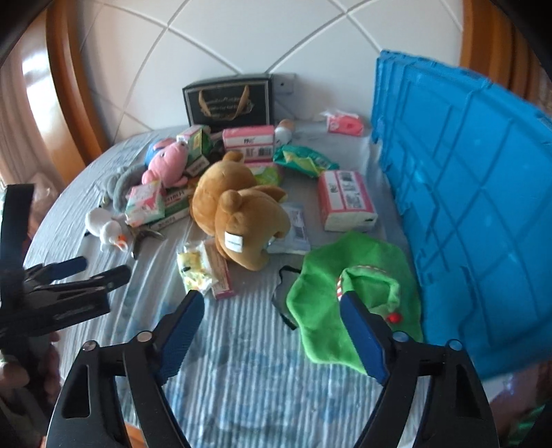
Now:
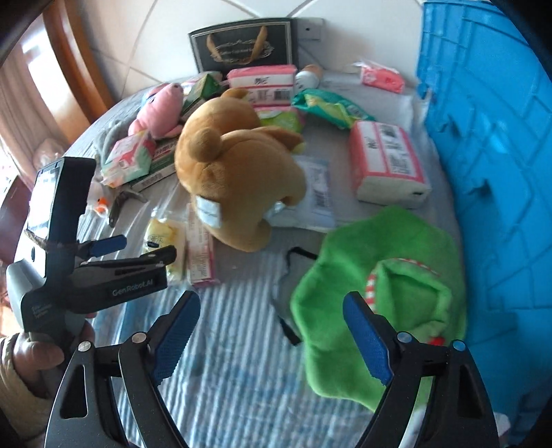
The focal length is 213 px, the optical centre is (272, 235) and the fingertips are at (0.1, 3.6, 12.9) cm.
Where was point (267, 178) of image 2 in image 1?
[268, 221]
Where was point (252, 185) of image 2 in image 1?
[260, 225]
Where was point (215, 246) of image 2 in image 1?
[228, 269]
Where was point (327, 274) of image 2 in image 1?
[309, 281]
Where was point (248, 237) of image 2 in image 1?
[256, 260]
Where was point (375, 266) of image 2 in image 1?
[341, 272]
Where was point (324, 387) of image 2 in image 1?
[318, 356]
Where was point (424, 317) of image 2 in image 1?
[381, 300]
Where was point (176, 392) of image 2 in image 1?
[206, 379]
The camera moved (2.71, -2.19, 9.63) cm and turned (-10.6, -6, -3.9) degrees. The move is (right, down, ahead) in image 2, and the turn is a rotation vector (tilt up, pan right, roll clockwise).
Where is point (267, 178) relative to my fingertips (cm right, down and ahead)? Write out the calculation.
In image 1: (268, 221)
Lens distortion: small
Without the rotation = (268, 221) rotated by (10.6, 6, 3.9) degrees = (293, 181)
Disparity in x = 293 − 267 = 26 px
Pixels from centre = 293 − 272 = 21 px
Depth = (focal length × move right − pixels from centre × move ahead) / disparity = (213 × 2.71 − 21 × 9.63) / 26 = (577.23 − 202.23) / 26 = 375 / 26 = 14.4 cm
Right of the camera = (x − centre x) × depth / focal length = (267 − 272) × 14.4 / 213 = -0.3 cm
Down from the camera = (y − centre y) × depth / focal length = (178 − 235) × 14.4 / 213 = -3.9 cm
From the fingertips = (right, down, depth) − fingertips = (-0.3, -3.9, 14.4) − (0.1, 3.6, 12.9) = (-0.4, -7.5, 1.5) cm
Would closing now pinch that exact spot? no
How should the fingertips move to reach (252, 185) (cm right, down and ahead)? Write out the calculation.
In image 1: (260, 225)
Lens distortion: small
Without the rotation = (260, 225) rotated by (10.6, 6, 3.9) degrees = (284, 185)
Disparity in x = 284 − 252 = 32 px
Pixels from centre = 284 − 272 = 12 px
Depth = (focal length × move right − pixels from centre × move ahead) / disparity = (213 × 2.71 − 12 × 9.63) / 32 = (577.23 − 115.56) / 32 = 461.67 / 32 = 14.4 cm
Right of the camera = (x − centre x) × depth / focal length = (252 − 272) × 14.4 / 213 = -1.4 cm
Down from the camera = (y − centre y) × depth / focal length = (185 − 235) × 14.4 / 213 = -3.4 cm
From the fingertips = (right, down, depth) − fingertips = (-1.4, -3.4, 14.4) − (0.1, 3.6, 12.9) = (-1.5, -7.0, 1.5) cm
Would closing now pinch that exact spot? no
